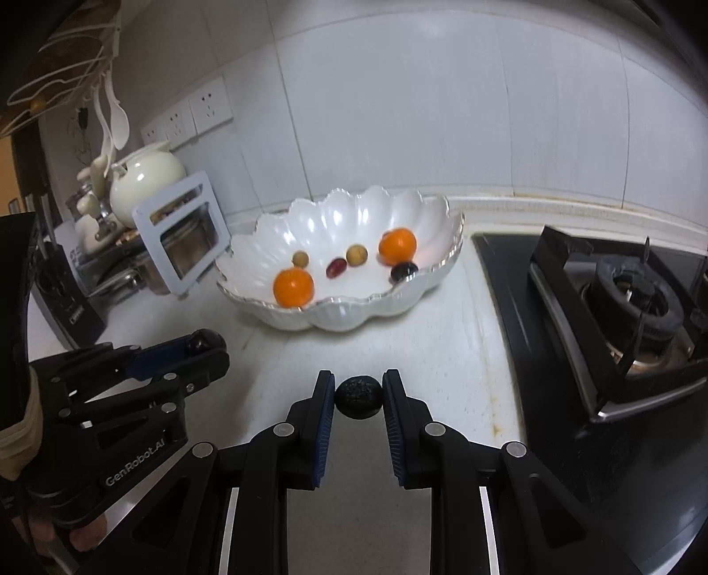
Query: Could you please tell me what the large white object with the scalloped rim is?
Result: It is a decorative bowl holding some fruit.
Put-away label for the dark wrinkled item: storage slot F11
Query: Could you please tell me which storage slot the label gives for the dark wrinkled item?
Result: The label gives storage slot F11.
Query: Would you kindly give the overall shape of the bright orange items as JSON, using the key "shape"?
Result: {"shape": "round"}
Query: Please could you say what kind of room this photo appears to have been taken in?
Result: It appears to have been taken in a kitchen.
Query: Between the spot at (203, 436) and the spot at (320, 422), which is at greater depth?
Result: The spot at (203, 436)
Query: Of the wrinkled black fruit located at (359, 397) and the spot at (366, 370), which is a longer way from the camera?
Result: The spot at (366, 370)
